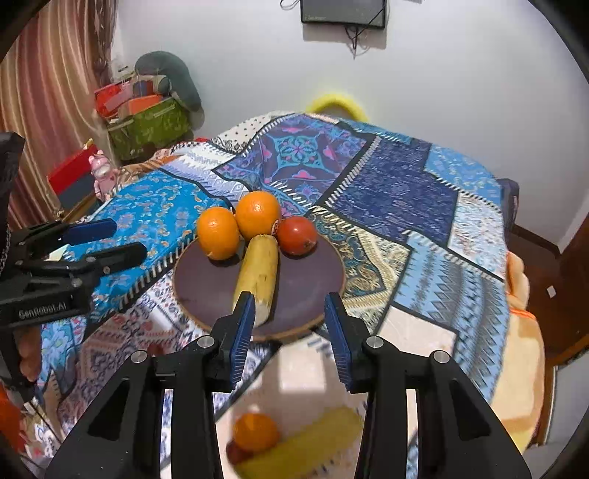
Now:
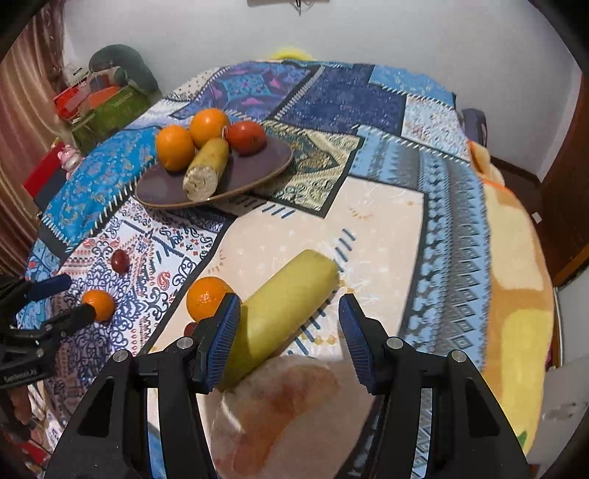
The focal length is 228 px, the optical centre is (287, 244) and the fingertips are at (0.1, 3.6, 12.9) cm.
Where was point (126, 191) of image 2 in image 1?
[160, 267]
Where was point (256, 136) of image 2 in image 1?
[308, 243]
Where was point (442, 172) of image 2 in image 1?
[477, 305]
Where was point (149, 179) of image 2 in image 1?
[187, 264]
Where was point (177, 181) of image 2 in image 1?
[219, 272]
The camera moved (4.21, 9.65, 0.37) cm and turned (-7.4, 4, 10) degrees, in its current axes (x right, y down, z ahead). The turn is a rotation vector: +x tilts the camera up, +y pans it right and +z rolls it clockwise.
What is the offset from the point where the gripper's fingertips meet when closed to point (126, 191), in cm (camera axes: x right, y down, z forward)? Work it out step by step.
Match in image 1: (160, 267)
Lens distortion: too large to triangulate
Depth ≈ 24.2 cm
Right of the camera ≈ -21.5 cm
Down from the camera ≈ -7.1 cm
Offset = (right, down, depth) - fingertips = (-21.5, -7.1, 24.2) - (0.1, 3.6, 12.9) = (-21.6, -10.7, 11.3) cm
Between the fingers? no
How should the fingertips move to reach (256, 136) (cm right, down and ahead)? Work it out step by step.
Match in image 1: (308, 243)
Lens distortion: too large to triangulate
Depth ≈ 26.5 cm
Right of the camera ≈ -4.0 cm
Down from the camera ≈ -13.6 cm
Offset = (right, down, depth) - fingertips = (-4.0, -13.6, 26.5) - (0.1, 3.6, 12.9) = (-4.1, -17.2, 13.6) cm
Between the fingers? no
